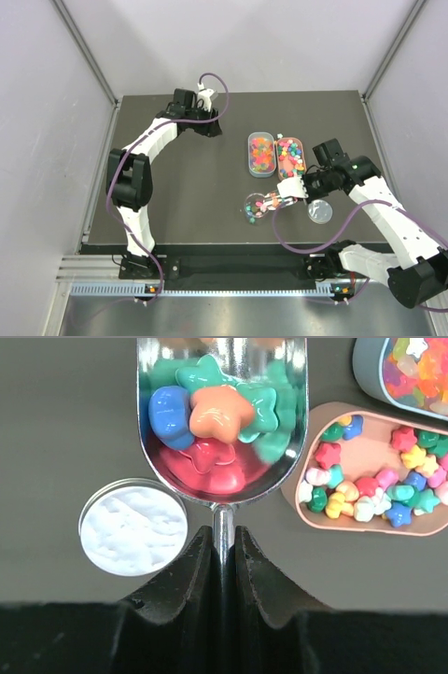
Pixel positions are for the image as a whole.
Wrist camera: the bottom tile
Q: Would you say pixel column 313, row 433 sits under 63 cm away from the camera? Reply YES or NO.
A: YES
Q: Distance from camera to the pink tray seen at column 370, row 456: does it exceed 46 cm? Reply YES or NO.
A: NO
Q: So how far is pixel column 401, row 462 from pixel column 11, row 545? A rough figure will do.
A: 35 cm
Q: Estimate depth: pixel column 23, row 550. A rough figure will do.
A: 29 cm
